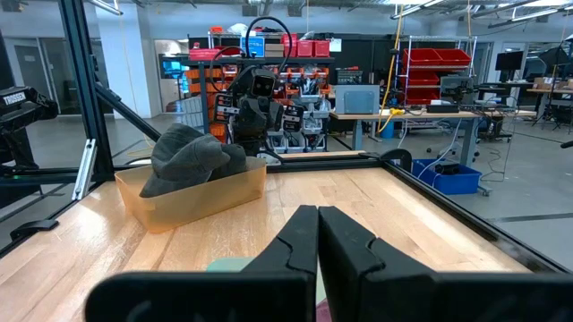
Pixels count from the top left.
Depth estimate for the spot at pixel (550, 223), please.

roughly 2123 mm

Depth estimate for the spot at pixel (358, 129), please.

roughly 2609 mm

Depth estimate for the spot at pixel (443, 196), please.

roughly 566 mm

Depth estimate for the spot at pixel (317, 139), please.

roughly 2383 mm

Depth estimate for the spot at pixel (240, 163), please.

roughly 550 mm

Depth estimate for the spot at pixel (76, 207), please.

roughly 562 mm

